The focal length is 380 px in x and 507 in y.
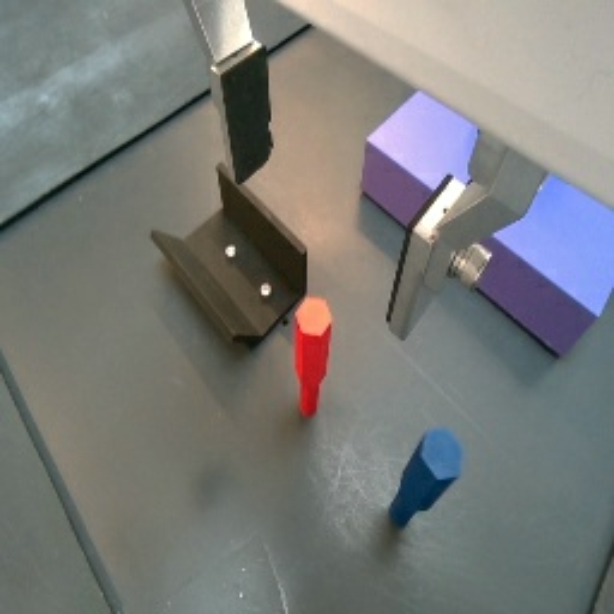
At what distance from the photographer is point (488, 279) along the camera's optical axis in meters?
0.347

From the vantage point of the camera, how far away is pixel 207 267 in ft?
1.202

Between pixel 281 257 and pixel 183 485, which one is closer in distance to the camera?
pixel 183 485

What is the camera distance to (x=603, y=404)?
0.314 m

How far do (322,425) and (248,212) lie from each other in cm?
16.5

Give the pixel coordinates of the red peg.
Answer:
(312, 358)

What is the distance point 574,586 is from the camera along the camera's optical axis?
257mm

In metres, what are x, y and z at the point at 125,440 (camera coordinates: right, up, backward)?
(-0.140, -0.080, -0.299)

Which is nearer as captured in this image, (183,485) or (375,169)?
(183,485)

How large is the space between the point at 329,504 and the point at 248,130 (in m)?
0.211

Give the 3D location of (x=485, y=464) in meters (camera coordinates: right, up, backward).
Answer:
(0.146, -0.093, -0.292)

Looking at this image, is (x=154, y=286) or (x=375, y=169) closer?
(x=154, y=286)

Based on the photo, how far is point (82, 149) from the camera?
42.7 centimetres

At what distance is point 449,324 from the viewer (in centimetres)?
34.7

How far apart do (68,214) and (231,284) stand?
0.663 feet

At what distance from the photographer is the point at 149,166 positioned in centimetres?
43.9

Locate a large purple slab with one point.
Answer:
(514,229)

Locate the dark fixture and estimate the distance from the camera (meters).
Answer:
[236, 272], 0.364 meters

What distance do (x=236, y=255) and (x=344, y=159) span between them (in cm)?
16.6

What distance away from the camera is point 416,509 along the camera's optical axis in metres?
0.229
